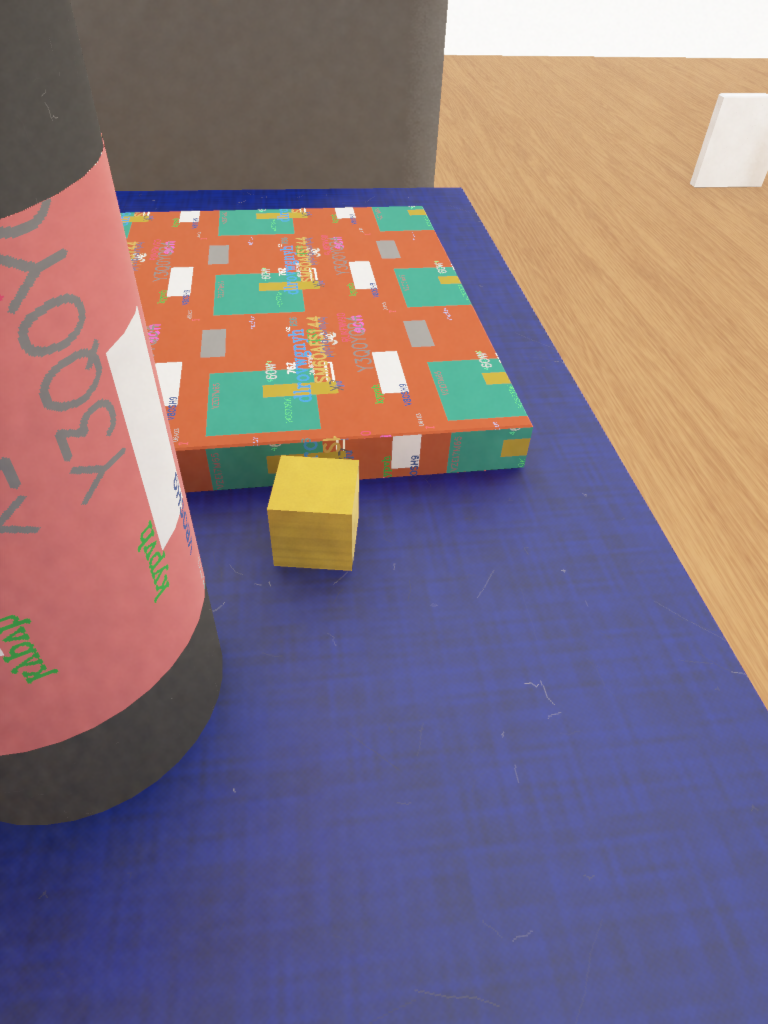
the depth at the spot at (202, 530), in mm? Use a full sentence.
The estimated depth of the spot at (202, 530) from the camera is 267 mm.
Between the spot at (731, 683) and the block at (314, 512), what's the distance, in mm? Use a full sentence.
Taking depth into account, the spot at (731, 683) and the block at (314, 512) are 150 mm apart.
Which of the block at (314, 512) or the box at (318, 345) is the shorter distance from the camera? Use a full sentence.
Of the box at (318, 345) and the block at (314, 512), the one nearer the lens is the block.
Estimate, in the real 3D scene, the distance from the spot at (115, 767) to the box at (318, 345). [mm] Use a full sentence.
The spot at (115, 767) and the box at (318, 345) are 210 mm apart.
Is the camera closer to the spot at (448, 117) than to the spot at (731, 683)? (yes/no)
No.
is the camera less than 630 mm away from the spot at (488, 456)
(yes/no)
Yes.
